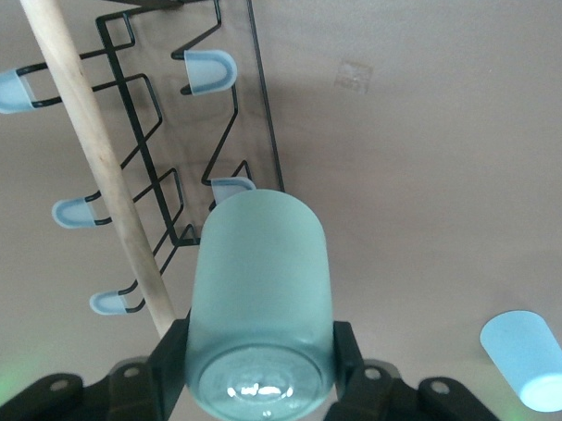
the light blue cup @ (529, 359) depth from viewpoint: 36.2 cm.
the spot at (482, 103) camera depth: 31.2 cm.
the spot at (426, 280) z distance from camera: 40.2 cm.
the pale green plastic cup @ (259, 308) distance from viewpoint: 13.0 cm.
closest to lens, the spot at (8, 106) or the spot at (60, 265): The spot at (8, 106).
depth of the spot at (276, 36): 30.2 cm.
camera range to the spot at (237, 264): 15.0 cm.
